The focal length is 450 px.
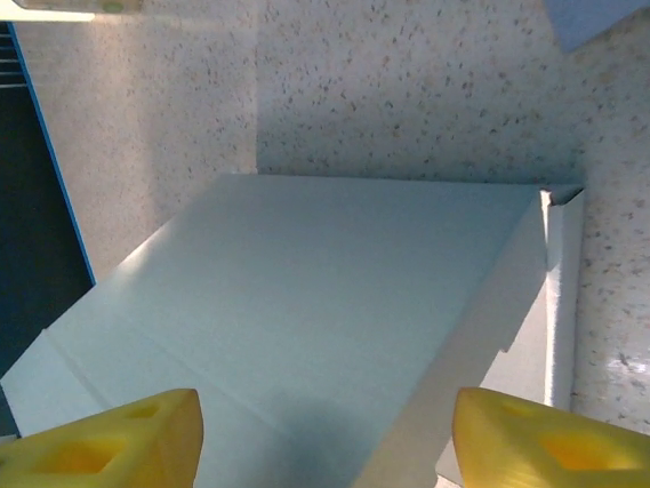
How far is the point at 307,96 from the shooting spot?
242 mm

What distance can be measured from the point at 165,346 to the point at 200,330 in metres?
0.016

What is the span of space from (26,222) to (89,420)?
73.0 cm

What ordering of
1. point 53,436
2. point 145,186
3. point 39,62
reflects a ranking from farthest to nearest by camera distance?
point 39,62
point 145,186
point 53,436

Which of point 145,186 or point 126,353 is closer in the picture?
point 126,353

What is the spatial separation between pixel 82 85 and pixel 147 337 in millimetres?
421

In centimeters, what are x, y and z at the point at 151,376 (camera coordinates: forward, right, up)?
(15.7, -6.2, -4.7)

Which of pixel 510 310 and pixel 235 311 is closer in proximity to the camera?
pixel 510 310

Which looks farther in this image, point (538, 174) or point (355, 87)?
point (355, 87)

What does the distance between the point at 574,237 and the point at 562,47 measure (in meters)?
0.064

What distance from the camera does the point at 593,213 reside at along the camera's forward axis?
0.157m

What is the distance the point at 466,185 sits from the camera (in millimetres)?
166

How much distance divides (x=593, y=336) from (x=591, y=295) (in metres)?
0.017

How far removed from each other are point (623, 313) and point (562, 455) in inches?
4.33

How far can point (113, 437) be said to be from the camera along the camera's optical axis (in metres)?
0.071

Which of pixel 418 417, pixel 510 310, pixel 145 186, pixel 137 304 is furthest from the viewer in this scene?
pixel 145 186

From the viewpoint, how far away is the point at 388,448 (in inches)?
4.16

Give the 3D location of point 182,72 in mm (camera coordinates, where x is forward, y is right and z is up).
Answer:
(327, -105, 126)

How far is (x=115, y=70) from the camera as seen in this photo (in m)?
0.410

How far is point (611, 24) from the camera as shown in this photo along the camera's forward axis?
12.8 cm

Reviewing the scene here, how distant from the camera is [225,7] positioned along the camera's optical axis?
0.271m

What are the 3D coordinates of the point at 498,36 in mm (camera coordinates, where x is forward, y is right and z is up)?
(163, 64, 76)

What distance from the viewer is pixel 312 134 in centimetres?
24.8
